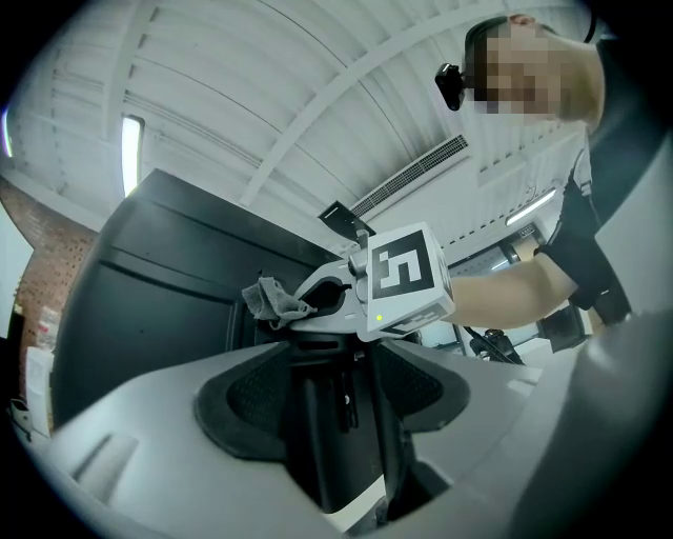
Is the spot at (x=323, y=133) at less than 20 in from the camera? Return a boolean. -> False
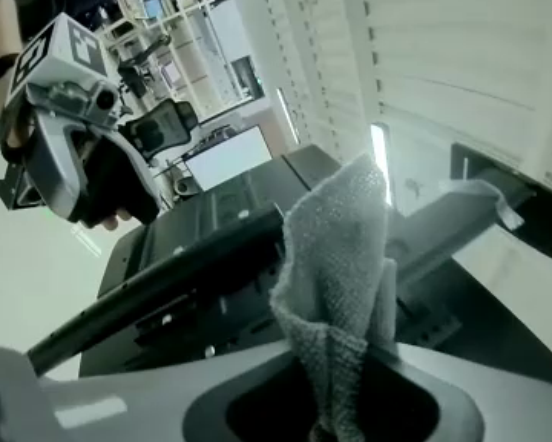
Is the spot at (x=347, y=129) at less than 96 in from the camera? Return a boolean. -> False
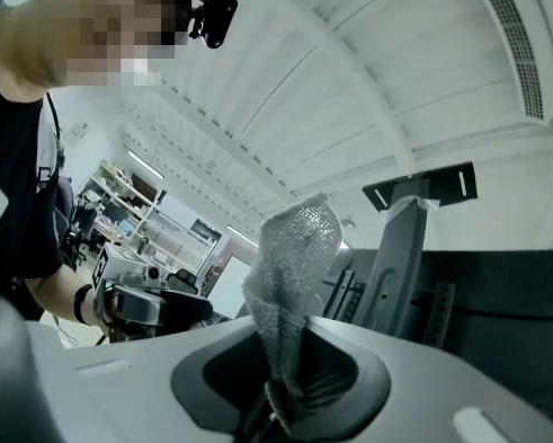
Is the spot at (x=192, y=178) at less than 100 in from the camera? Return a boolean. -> False
